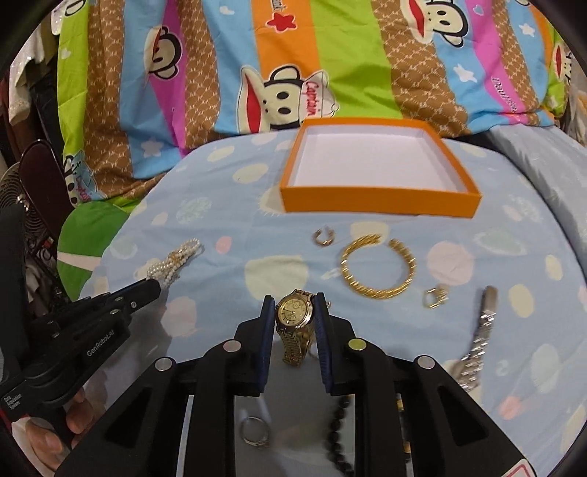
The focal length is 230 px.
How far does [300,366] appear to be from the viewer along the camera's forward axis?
13.5 centimetres

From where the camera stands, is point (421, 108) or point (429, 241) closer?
point (429, 241)

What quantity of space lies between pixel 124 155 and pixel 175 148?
0.147 m

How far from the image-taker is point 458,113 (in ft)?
0.969

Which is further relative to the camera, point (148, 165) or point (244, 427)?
point (148, 165)

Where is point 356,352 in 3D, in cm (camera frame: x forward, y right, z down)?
(7.4, 2.2, 3.8)

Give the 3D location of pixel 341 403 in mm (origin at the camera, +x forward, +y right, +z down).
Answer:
(113, 28, 95)

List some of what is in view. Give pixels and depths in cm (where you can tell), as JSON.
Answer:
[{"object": "silver watch", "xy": [477, 342], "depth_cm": 11.4}, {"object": "gold bangle", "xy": [378, 266]}, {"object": "small ring", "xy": [324, 236]}, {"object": "striped cartoon quilt", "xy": [330, 54], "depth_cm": 34.5}, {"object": "silver ring", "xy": [254, 432]}, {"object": "gold watch", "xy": [295, 312], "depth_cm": 11.5}]

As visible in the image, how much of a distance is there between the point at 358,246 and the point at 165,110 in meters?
0.605

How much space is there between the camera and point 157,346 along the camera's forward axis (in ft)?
0.508

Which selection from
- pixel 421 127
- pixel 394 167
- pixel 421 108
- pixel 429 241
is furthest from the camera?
pixel 421 108

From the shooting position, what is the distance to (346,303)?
0.158 metres

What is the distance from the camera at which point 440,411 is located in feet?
0.140

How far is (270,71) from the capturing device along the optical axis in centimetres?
37.0

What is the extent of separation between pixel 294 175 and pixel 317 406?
0.766 ft

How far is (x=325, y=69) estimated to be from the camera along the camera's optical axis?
0.363m

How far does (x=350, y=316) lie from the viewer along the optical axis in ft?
0.497
